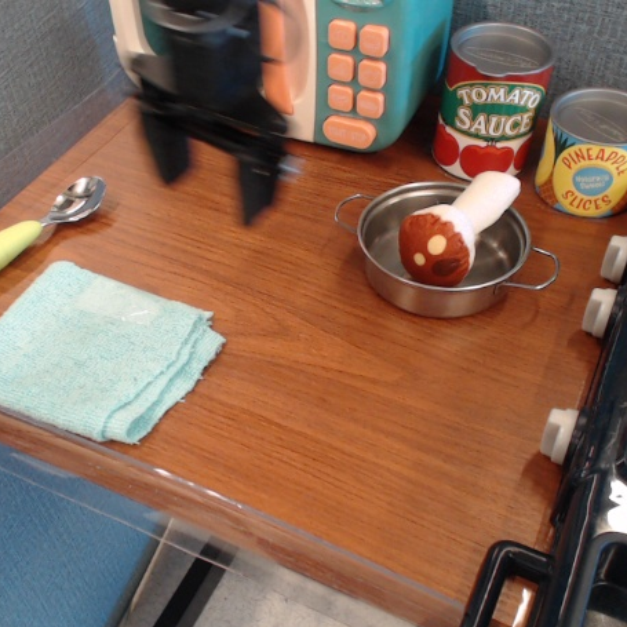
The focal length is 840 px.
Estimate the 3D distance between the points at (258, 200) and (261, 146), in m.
0.031
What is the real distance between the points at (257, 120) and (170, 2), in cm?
6.5
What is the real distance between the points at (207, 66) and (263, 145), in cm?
4.6
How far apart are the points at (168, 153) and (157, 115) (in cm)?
2.7
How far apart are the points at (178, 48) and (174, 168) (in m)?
0.090
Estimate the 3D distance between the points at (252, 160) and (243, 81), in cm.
4.2
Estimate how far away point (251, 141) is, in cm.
41.2
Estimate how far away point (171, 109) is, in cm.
43.7
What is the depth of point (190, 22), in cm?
37.3
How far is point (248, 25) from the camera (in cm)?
40.0
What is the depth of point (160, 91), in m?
0.438
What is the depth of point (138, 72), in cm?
42.8
